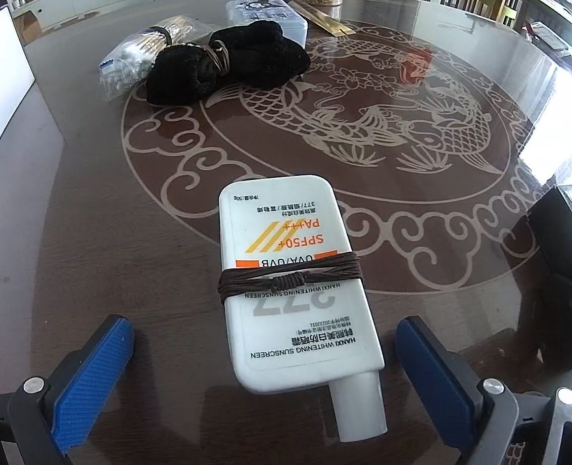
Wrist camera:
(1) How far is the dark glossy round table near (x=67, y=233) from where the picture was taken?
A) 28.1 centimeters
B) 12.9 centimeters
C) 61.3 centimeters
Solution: B
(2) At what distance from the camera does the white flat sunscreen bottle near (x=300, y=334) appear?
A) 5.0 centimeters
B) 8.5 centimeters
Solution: B
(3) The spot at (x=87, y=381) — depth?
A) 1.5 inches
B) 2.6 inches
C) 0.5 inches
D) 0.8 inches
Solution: B
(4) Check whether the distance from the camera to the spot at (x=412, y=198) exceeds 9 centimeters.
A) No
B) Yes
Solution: B
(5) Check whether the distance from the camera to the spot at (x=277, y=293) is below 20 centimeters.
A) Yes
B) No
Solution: A
